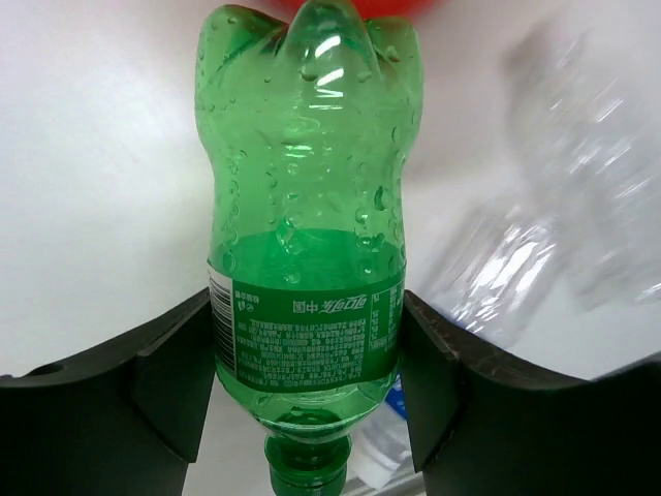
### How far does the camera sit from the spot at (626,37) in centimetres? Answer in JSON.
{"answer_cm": 31.0}

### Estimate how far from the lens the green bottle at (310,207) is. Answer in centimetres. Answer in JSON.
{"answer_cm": 9.9}

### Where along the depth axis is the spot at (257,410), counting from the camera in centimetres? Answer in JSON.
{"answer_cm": 10.9}

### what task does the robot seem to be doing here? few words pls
picking up or sorting plastic bottles

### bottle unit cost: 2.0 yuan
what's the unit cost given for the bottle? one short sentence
The bottle's unit cost is 2.0 yuan.

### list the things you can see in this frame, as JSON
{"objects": ["green plastic bottle", "black gripper fingers", "clear plastic bottles", "red object", "white surface"]}

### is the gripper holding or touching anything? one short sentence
The gripper is holding a green plastic bottle with its cap end pointing toward the bottom of the image.

